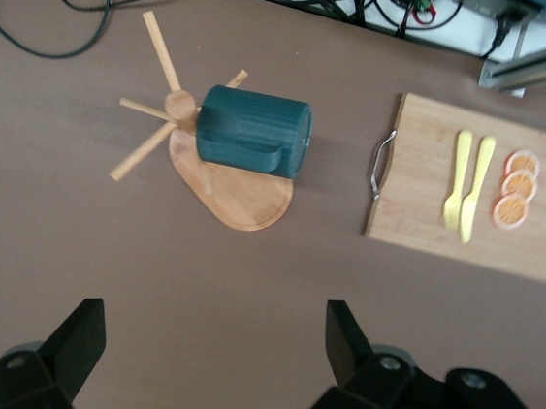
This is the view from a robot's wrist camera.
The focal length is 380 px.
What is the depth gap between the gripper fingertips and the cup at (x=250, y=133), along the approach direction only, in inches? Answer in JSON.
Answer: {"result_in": 6.7}
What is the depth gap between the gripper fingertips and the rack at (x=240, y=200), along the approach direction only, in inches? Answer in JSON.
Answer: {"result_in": 17.0}
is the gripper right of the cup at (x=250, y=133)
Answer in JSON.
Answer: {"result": false}
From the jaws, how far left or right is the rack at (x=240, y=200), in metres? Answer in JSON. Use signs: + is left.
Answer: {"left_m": -0.013}
